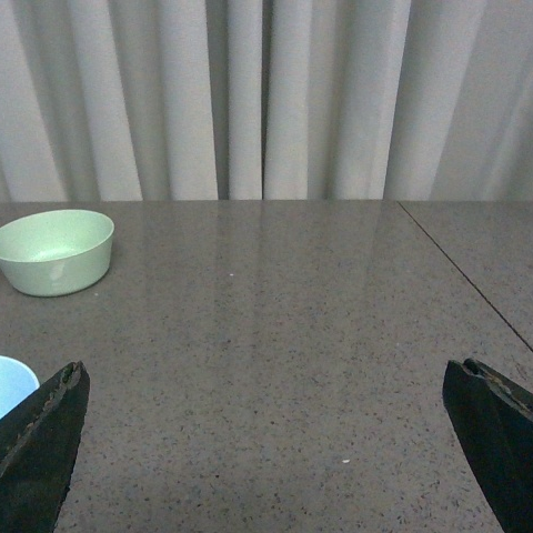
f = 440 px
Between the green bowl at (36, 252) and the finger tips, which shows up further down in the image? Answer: In the image, the finger tips appear further down.
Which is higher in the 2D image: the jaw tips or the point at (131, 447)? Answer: In the 2D image, the jaw tips appear higher than the point at (131, 447).
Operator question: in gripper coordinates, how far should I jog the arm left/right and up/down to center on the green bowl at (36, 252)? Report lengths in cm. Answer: It's 20.3 cm left and 14.7 cm down in the gripper's frame.
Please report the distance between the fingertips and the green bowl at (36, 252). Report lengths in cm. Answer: It measures 42.1 cm.
